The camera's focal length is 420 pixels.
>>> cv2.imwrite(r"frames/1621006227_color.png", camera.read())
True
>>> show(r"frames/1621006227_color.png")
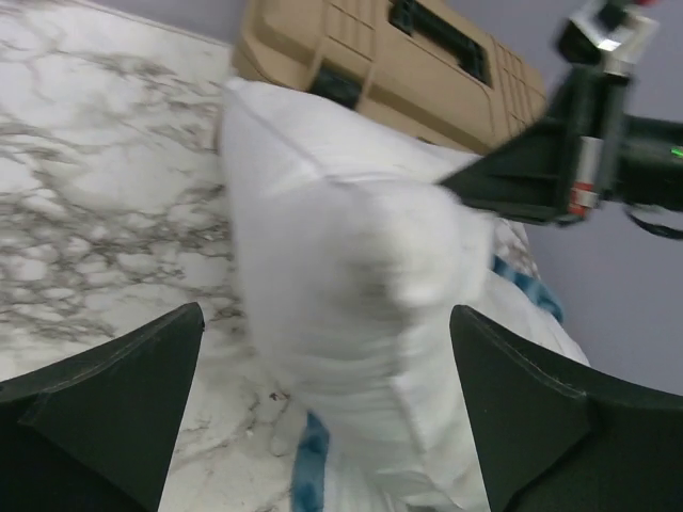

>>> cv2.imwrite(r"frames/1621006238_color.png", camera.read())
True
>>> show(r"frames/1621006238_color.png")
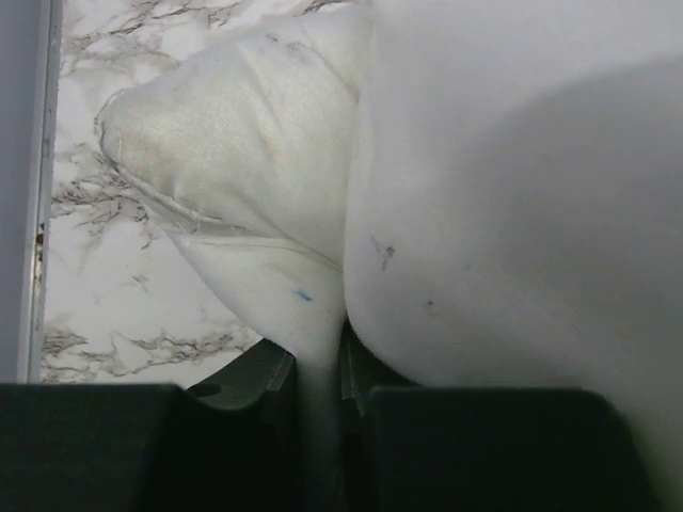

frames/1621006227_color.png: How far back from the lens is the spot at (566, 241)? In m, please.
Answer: Looking through the camera, the spot at (566, 241) is about 0.806 m away.
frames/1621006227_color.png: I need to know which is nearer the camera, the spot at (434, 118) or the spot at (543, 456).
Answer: Of the spot at (434, 118) and the spot at (543, 456), the lower depth value goes to the spot at (543, 456).
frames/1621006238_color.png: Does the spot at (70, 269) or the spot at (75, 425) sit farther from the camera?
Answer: Of the spot at (70, 269) and the spot at (75, 425), the more distant from the viewpoint is the spot at (70, 269).
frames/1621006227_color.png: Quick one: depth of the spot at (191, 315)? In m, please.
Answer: Seen from the camera, the spot at (191, 315) lies at a depth of 0.139 m.
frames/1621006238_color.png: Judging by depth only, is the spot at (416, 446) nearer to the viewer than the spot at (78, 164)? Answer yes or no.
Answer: yes
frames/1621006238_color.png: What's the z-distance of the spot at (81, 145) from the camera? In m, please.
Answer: The depth at the spot at (81, 145) is 0.350 m.
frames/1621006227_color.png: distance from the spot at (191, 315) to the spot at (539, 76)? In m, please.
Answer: Taking depth into account, the spot at (191, 315) and the spot at (539, 76) are 0.661 m apart.
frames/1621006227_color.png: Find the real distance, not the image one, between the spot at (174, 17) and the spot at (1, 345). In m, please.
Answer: Taking depth into account, the spot at (174, 17) and the spot at (1, 345) are 0.458 m apart.
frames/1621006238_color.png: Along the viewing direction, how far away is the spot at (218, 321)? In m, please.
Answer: Measured from the camera, the spot at (218, 321) is 0.317 m away.
